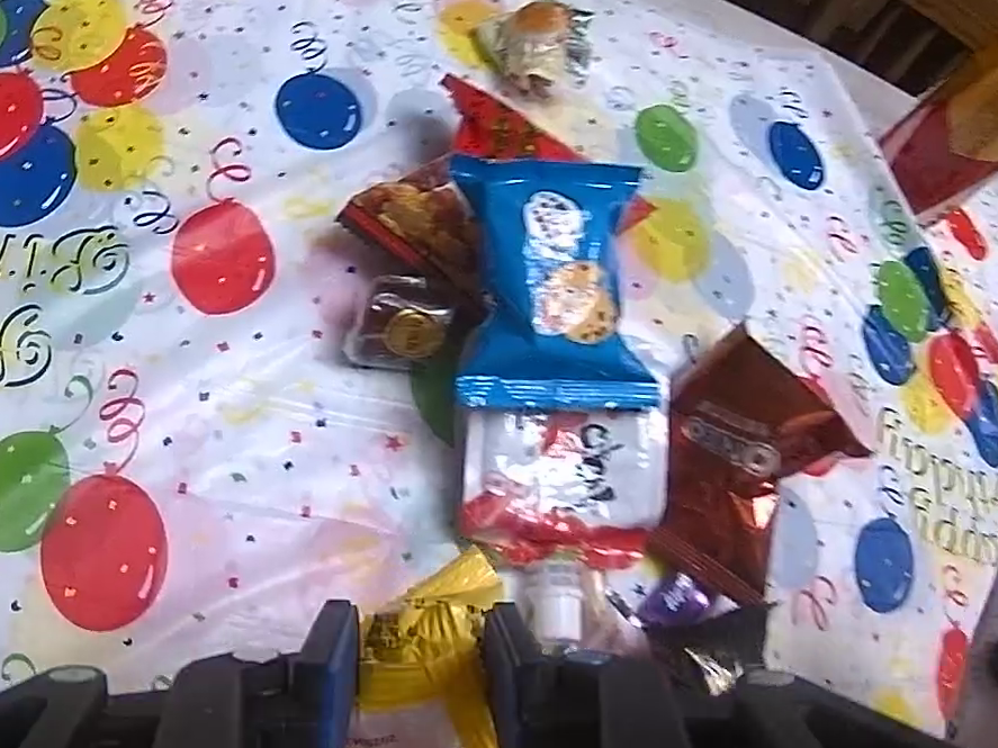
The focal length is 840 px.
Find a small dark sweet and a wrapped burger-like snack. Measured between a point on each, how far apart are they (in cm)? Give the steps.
Small dark sweet: at (392, 327), depth: about 28.1 cm
Wrapped burger-like snack: at (533, 38), depth: about 36.0 cm
Gap across the image: about 15.9 cm
Depth gap = 36.0 - 28.1 = 7.9 cm
Straight-line distance = sqrt(gap across the image^2 + depth gap^2) = sqrt(15.9^2 + 7.9^2) = 17.8 cm
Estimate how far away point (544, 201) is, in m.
0.259
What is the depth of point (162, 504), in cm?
26.2
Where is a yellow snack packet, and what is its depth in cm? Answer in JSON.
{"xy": [428, 678], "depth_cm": 14.8}
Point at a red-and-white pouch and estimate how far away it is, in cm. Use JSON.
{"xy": [560, 478], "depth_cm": 28.0}
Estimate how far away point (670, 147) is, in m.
0.399
